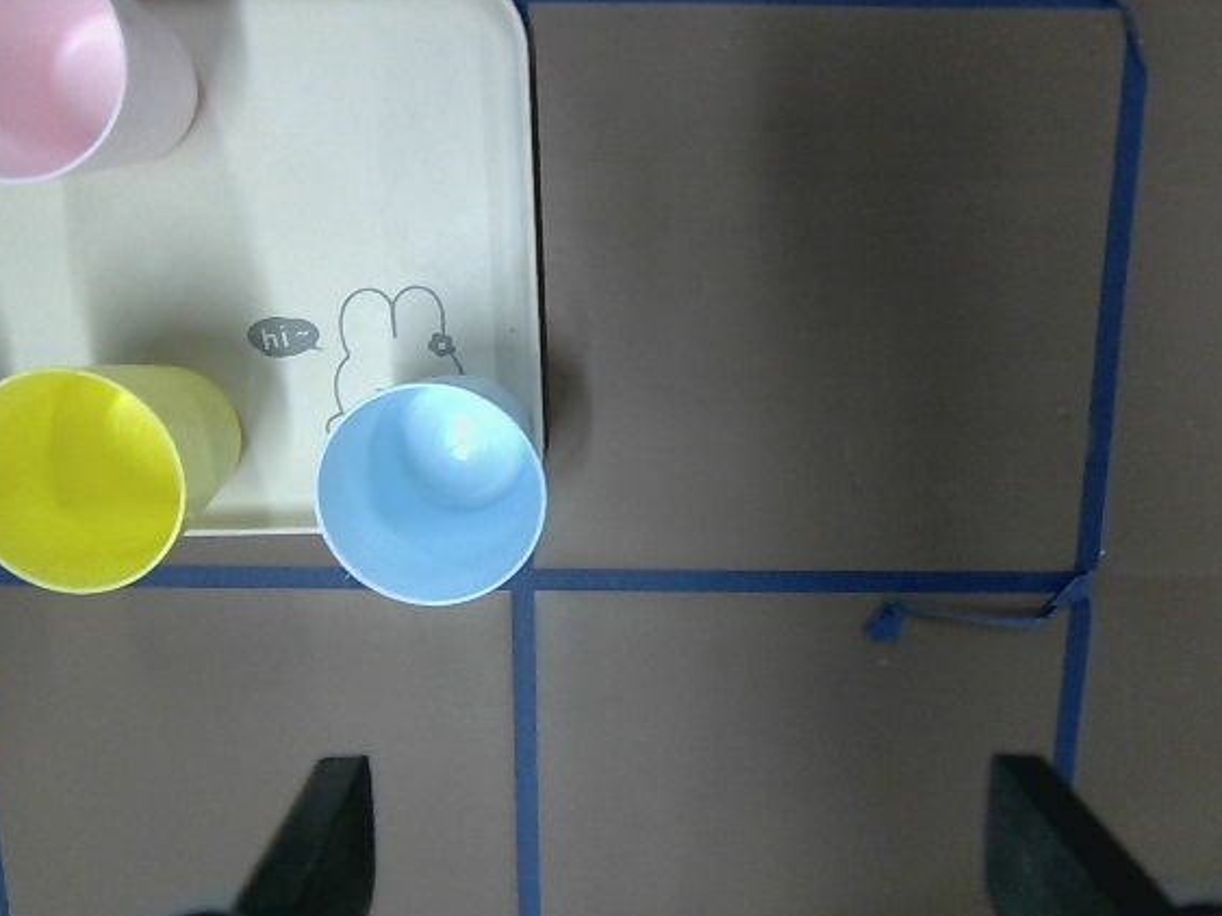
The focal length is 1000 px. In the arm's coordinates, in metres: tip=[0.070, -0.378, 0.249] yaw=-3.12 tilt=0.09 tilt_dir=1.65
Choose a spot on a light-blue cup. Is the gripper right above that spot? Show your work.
Light-blue cup: pixel (428, 476)
Spot straight below the gripper: (637, 434)
Gap right in the picture ≈ -0.085 m
Gap up in the picture ≈ -0.015 m
Picture right, in the arm's axes = (cos(yaw), sin(yaw)) = (cos(-3.12), sin(-3.12)) = (-1.000, -0.022)
Picture up, in the arm's axes = (-sin(yaw), cos(yaw)) = (0.022, -1.000)
Move = gap right × picture right + gap up × picture up = -0.085 × (-1.000, -0.022) + (-0.015) × (0.022, -1.000) = (0.085, 0.017) m
Goal = tip + move = (0.070, -0.378) + (0.085, 0.017) = (0.155, -0.361) m
Length of the move = √(0.085² + 0.017²) = 0.087 m
Lined up (within 0.02 m)? 0.087 ≥ 0.02, so no
